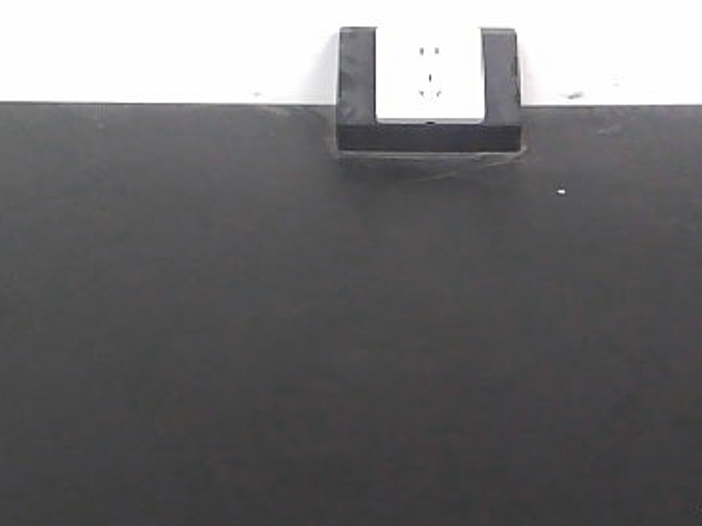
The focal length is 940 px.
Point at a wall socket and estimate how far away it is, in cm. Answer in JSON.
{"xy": [426, 65], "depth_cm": 74.0}
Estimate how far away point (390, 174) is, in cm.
71.1
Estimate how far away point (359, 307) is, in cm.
57.7
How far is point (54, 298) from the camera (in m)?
0.578
